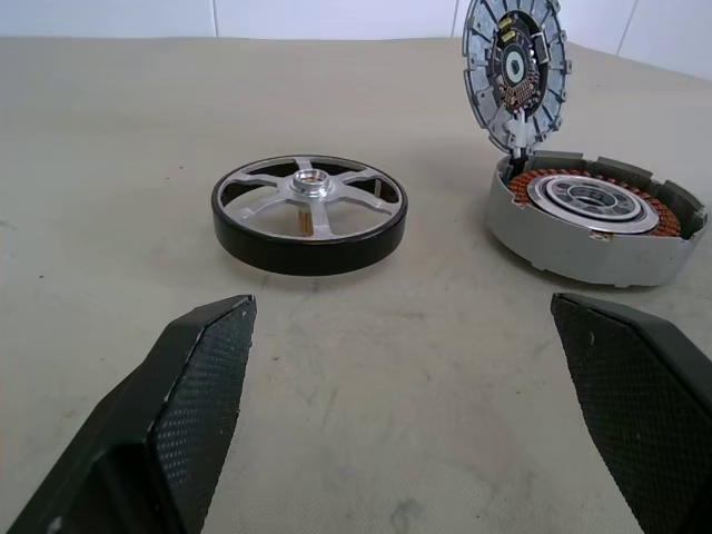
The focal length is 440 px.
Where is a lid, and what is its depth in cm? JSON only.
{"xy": [517, 71], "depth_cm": 23.5}
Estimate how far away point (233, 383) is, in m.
0.088
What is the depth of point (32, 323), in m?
0.157
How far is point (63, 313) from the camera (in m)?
0.162
